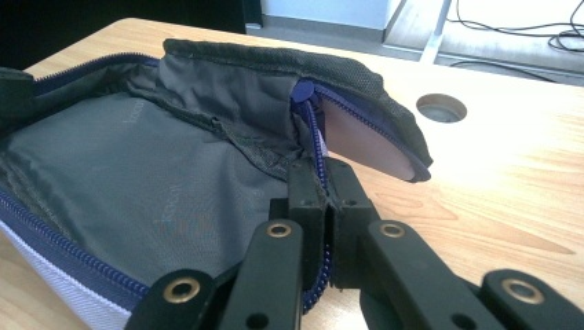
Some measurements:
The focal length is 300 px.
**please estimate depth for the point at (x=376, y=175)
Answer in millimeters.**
255 millimeters

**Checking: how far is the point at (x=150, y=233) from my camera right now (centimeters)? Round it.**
13 centimeters

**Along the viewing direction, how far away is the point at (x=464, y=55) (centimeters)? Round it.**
147 centimeters

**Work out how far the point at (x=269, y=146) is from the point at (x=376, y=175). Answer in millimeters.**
124 millimeters

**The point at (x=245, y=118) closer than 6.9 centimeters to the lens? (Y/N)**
N

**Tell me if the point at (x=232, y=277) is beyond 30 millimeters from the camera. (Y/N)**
Y

